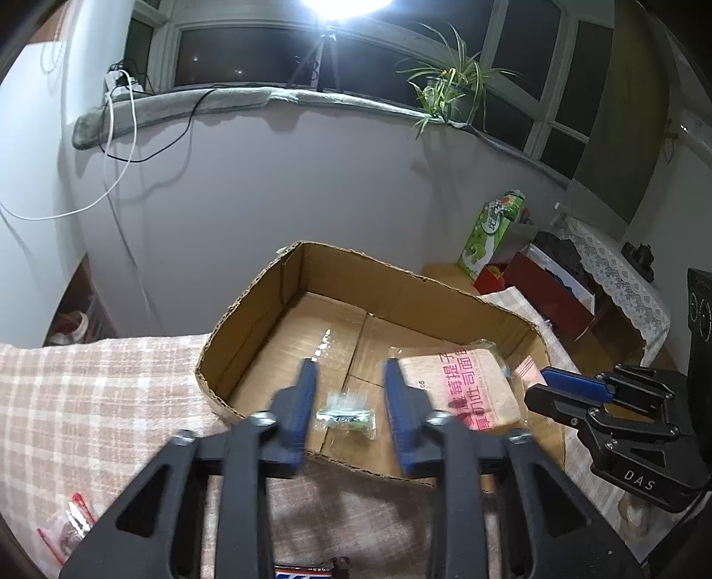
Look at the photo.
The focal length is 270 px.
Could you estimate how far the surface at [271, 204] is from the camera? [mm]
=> Estimated at 547 mm.
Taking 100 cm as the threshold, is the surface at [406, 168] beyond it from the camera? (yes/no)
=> no
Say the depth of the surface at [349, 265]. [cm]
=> Its depth is about 25.5 cm.
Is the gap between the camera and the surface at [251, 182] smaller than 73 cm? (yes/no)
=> yes
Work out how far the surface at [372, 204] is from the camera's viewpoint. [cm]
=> It's roughly 63.1 cm from the lens.
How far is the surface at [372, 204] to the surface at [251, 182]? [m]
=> Close to 0.287 m.
